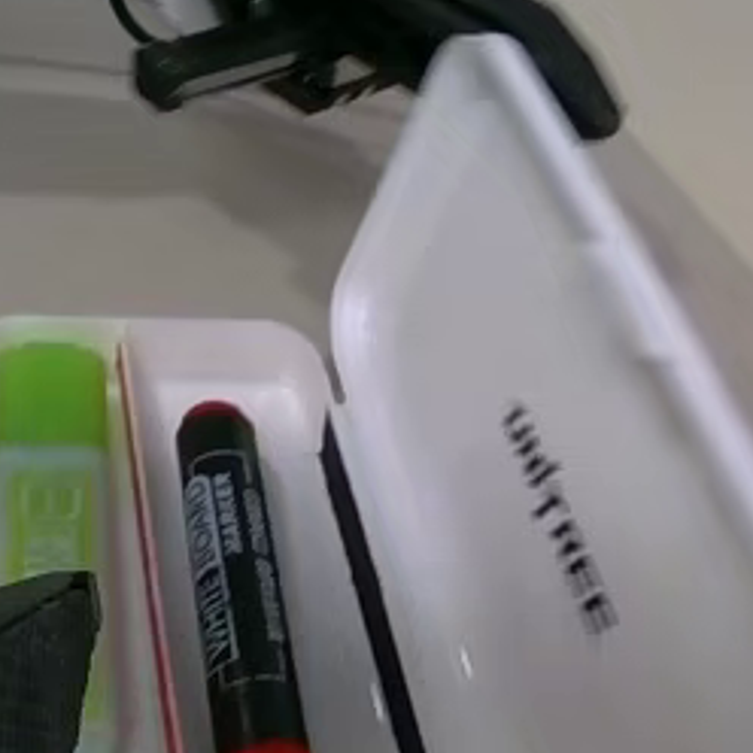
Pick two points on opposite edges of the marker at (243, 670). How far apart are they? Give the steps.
True size ≈ 1.7 cm
Endpoints: (208, 675), (292, 664)
Apparent size = √((292 - 208)² + (675 - 664)²) = 85 px
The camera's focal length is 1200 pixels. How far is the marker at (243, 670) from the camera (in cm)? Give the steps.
Distance from the camera = focal length × true size / apparent size = 1200 × 1.7 / 85 = 24.0 cm
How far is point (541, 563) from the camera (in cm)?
23.4
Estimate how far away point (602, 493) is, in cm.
21.9
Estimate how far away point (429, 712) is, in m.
0.25
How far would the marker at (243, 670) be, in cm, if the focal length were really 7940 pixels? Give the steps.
Distance from the camera = focal length × true size / apparent size = 7940 × 1.7 / 85 = 158.8 cm
